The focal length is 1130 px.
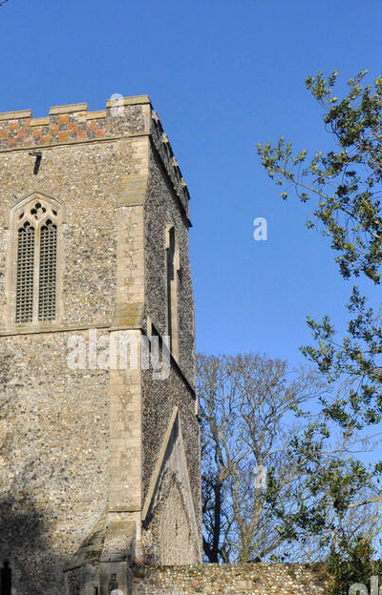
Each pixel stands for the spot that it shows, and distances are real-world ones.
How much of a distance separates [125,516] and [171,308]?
20.9ft

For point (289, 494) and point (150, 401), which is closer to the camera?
point (289, 494)

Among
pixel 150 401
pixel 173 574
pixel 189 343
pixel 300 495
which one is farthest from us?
pixel 189 343

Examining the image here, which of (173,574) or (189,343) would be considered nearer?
(173,574)

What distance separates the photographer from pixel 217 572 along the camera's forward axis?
60.1 ft

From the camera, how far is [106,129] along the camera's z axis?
23.8 metres

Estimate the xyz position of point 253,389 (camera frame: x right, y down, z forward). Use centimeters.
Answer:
(201, 298, 3665)

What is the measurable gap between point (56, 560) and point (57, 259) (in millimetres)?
6120

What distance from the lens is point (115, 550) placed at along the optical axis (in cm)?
1895

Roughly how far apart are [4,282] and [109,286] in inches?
89.3

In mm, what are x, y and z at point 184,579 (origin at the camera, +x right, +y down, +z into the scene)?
(-93, 4656, 18456)

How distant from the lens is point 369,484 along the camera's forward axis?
13.5 meters

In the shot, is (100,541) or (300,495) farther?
(100,541)

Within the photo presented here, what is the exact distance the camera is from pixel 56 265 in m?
22.9

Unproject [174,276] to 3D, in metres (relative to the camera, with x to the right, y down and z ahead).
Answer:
(-0.38, -0.47, 25.56)

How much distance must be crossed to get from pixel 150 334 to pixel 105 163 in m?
3.86

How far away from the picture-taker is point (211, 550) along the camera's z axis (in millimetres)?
33629

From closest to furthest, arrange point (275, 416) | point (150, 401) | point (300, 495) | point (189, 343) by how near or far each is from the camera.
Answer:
point (300, 495)
point (150, 401)
point (189, 343)
point (275, 416)

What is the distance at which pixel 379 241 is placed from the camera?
48.1 feet

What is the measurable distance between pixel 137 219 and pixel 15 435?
489 cm

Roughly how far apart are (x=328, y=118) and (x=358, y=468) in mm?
4617

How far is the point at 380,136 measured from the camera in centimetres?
1496

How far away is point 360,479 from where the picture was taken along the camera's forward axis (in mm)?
13439
